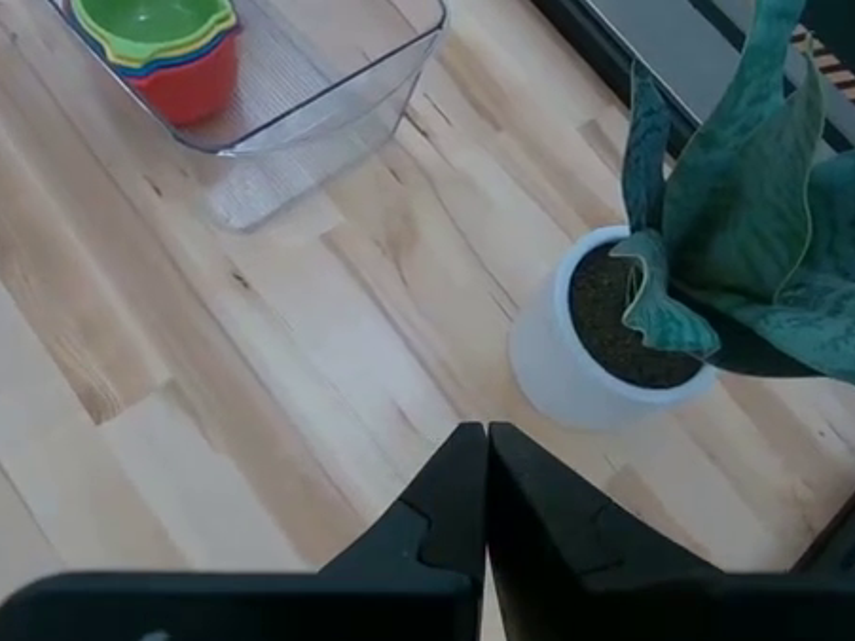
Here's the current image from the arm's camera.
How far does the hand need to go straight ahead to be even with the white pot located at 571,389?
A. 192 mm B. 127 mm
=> A
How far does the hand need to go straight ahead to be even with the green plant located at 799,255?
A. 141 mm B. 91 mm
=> B
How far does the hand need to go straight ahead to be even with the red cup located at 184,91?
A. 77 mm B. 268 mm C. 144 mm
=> B
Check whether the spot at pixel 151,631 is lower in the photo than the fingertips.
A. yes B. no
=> A
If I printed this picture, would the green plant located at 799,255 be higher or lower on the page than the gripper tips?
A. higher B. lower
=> A
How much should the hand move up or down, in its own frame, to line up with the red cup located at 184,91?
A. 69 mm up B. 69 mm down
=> A
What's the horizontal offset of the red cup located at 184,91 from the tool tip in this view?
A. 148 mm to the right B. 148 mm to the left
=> B
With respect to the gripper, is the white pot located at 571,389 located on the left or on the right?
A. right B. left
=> A
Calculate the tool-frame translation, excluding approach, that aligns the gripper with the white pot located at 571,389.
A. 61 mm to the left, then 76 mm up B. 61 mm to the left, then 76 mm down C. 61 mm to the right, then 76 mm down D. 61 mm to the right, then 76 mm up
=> C
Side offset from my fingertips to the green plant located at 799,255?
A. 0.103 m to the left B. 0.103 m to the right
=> B
